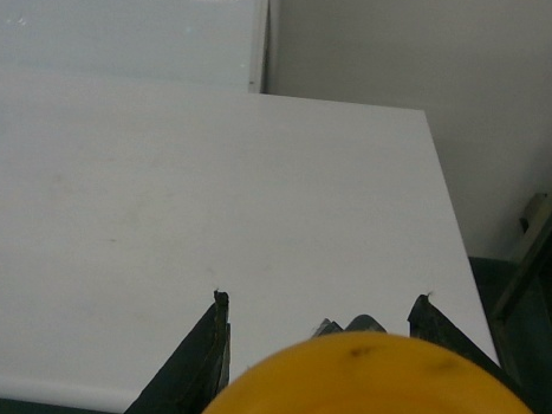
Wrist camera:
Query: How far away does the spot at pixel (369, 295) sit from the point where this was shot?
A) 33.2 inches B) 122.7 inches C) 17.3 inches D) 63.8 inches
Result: C
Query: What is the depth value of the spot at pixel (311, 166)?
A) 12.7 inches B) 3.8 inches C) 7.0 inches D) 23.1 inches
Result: D
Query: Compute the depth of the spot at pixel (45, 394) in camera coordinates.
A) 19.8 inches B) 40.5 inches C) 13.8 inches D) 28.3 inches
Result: C
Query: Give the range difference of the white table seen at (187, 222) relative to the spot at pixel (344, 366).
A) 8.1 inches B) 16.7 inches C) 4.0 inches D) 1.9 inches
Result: B
